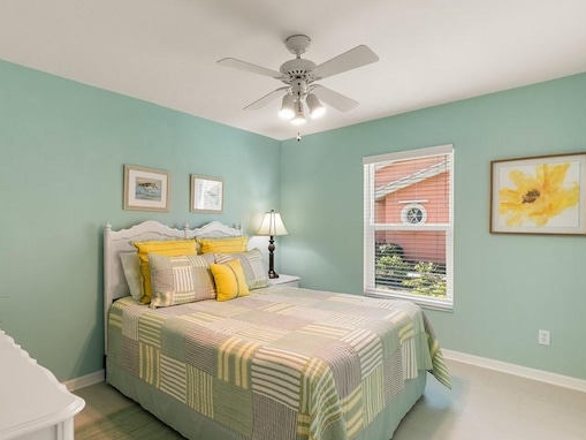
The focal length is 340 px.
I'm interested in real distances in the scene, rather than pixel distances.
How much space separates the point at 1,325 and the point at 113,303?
2.36 feet

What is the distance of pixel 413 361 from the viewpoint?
231 cm

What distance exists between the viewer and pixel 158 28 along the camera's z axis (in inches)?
79.2

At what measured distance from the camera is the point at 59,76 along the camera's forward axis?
2.58 m

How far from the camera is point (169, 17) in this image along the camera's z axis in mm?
1916

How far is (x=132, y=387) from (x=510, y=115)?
3.77m

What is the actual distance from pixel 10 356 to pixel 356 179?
11.2 feet

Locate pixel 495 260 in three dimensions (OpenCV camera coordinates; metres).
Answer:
(1.80, 0.37, 3.10)

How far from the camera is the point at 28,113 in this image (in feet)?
7.94

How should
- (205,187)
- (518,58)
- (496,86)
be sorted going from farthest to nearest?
(205,187)
(496,86)
(518,58)

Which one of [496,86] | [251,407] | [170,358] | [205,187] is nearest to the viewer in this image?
[251,407]

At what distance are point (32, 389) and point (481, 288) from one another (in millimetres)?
3323

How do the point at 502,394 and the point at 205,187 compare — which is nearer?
the point at 502,394

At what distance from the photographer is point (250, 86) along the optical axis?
286cm

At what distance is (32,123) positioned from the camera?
2.44 metres

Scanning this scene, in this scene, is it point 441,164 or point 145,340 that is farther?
point 441,164

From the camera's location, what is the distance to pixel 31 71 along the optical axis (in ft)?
8.02

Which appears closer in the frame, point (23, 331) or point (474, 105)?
point (23, 331)

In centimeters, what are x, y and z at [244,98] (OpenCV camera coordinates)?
(-45, -112, 311)

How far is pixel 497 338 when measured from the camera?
3076 millimetres

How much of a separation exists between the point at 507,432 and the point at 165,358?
7.17ft

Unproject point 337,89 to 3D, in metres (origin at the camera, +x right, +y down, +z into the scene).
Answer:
(0.38, -1.12, 2.93)

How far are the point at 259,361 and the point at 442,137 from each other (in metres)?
2.80
